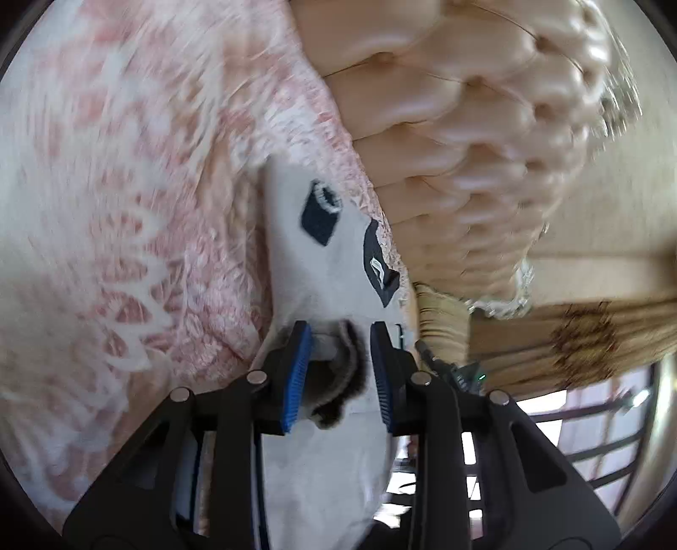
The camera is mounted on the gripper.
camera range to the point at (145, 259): 8.0 centimetres
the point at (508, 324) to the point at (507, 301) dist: 11.8 centimetres
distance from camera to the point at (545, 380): 91.1 centimetres
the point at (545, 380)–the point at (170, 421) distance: 146.7 centimetres
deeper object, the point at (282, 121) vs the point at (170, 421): the point at (282, 121)
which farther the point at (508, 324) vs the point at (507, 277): the point at (508, 324)
